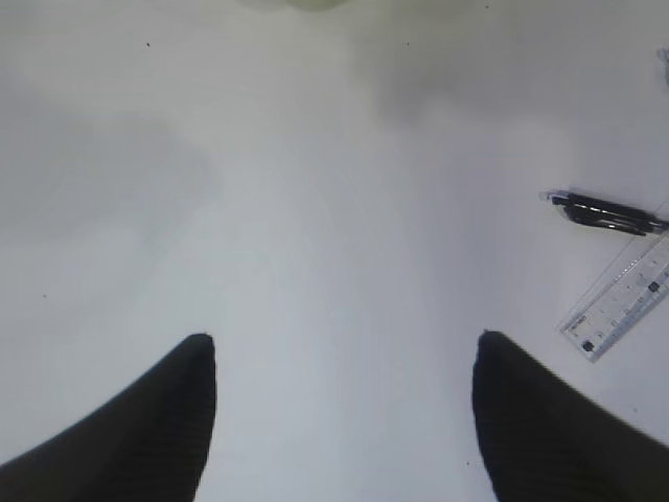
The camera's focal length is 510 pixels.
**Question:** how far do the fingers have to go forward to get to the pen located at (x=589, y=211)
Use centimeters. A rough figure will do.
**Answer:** 18 centimeters

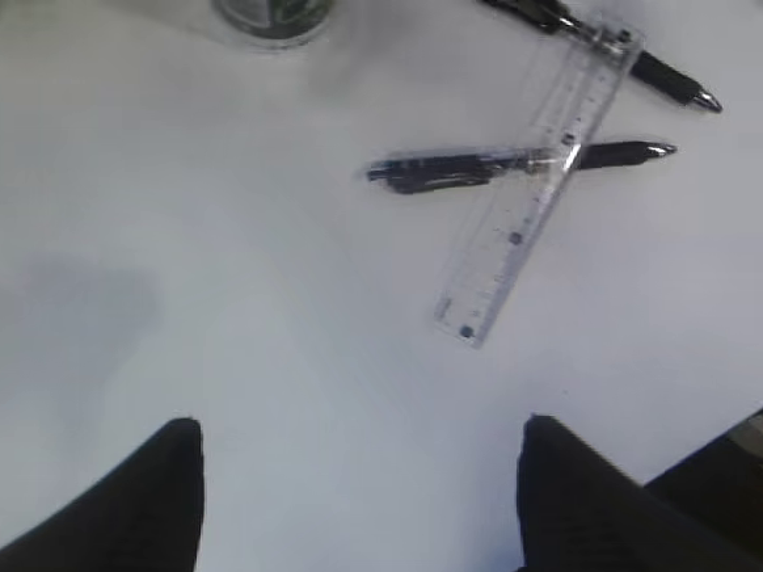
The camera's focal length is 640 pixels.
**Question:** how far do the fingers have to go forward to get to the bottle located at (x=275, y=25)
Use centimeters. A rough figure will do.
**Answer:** 17 centimeters

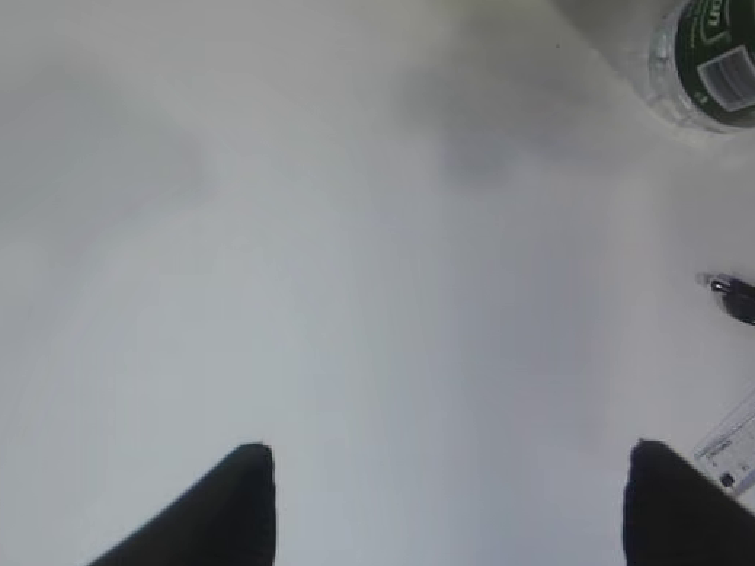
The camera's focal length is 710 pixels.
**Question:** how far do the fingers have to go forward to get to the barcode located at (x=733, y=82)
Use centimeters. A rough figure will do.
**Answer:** 16 centimeters

